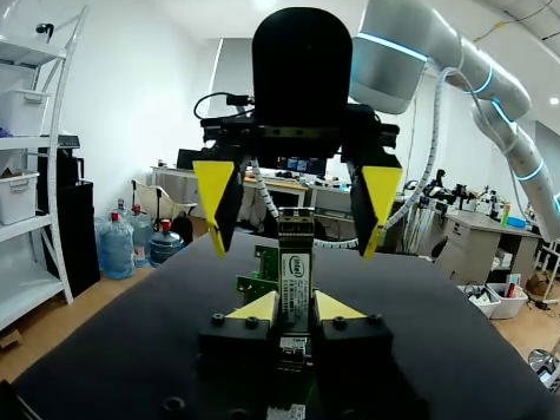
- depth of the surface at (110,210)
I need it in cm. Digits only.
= 199.8
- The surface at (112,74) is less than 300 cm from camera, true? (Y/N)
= Y
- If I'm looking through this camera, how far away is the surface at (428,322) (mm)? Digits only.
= 360
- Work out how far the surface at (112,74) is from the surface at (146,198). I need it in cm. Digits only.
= 119.8
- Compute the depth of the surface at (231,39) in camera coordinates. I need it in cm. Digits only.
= 282.2
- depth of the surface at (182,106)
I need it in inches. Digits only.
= 114.0
